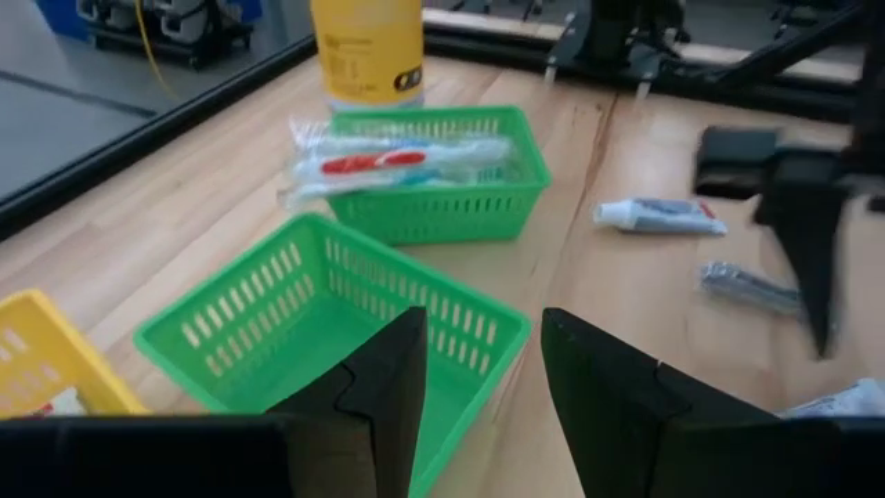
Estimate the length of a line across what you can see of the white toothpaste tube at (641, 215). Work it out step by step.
True span ≈ 9.7 cm
Edges: (593, 213), (715, 218)
Span in the image = √((715 - 593)² + (218 - 213)²) = 122 px
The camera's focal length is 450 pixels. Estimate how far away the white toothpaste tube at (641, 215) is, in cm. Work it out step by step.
Depth = focal length · true span / span in the image = 450 · 9.7 / 122 = 35.8 cm
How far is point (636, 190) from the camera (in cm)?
37.8
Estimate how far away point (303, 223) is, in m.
0.263
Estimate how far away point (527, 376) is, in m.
0.252
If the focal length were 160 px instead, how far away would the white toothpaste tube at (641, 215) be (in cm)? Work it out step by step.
Depth = focal length · true span / span in the image = 160 · 9.7 / 122 = 12.7 cm
